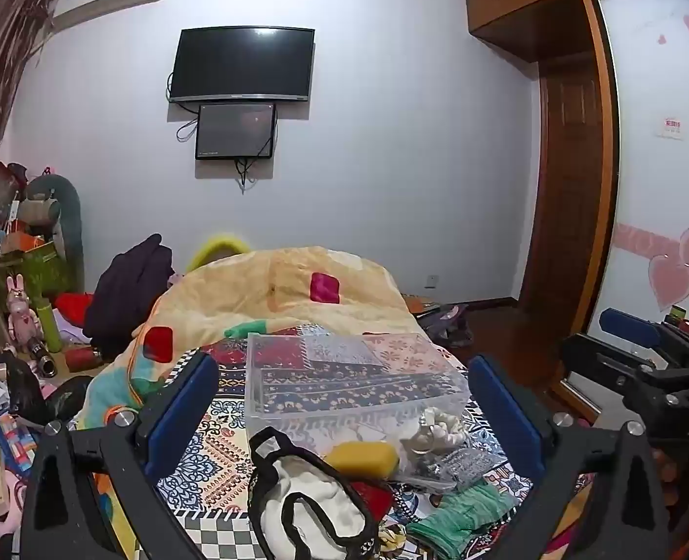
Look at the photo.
> What's the range from the camera to the wardrobe at column 574, row 149 in inches? Digits only.
58.2
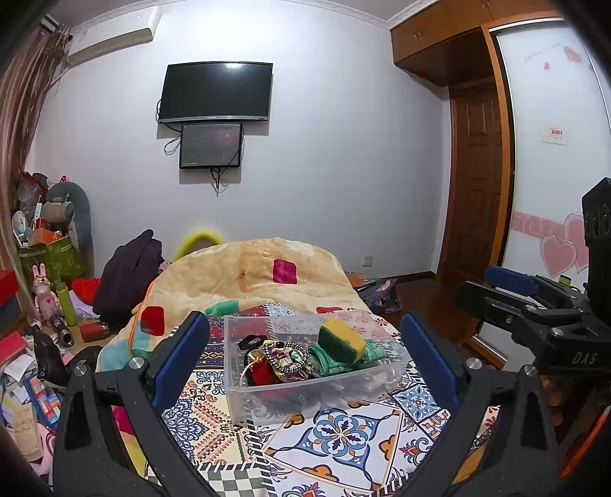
> What's the range from the camera to the green striped cloth at column 324, row 359 in inches? Digits only.
11.2
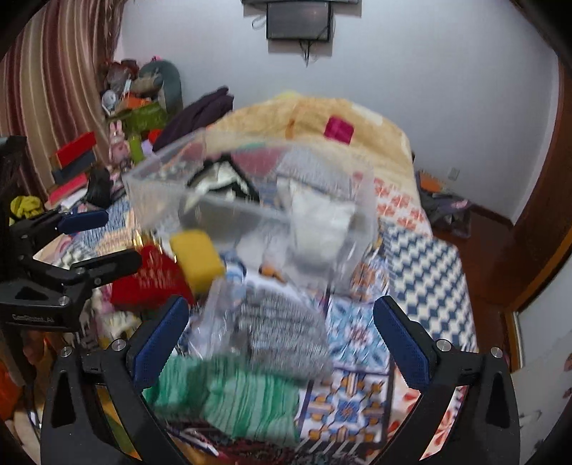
> What's the range from the camera to the grey cloth at column 282, row 332 in inches? Digits only.
5.0
